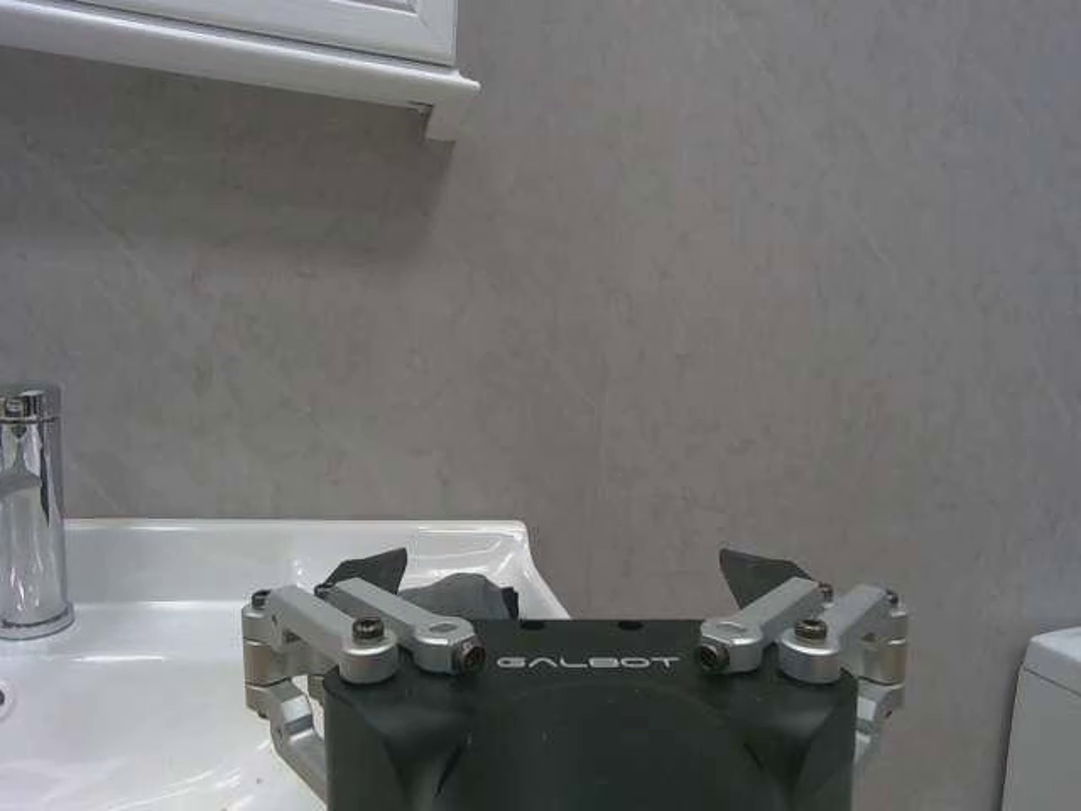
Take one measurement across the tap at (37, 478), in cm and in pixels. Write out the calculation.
Real size ≈ 19.4 cm
Edges: (37, 384), (37, 637)
Size in the image = 637 − 384 = 253 px
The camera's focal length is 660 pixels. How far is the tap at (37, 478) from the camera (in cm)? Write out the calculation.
Distance = focal length × real size ÷ size in the image = 660 × 19.4 ÷ 253 = 50.6 cm
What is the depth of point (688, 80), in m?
0.677
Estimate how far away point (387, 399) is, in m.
0.632
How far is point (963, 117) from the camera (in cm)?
76.4
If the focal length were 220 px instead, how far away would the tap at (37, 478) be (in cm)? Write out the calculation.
Distance = focal length × real size ÷ size in the image = 220 × 19.4 ÷ 253 = 16.9 cm
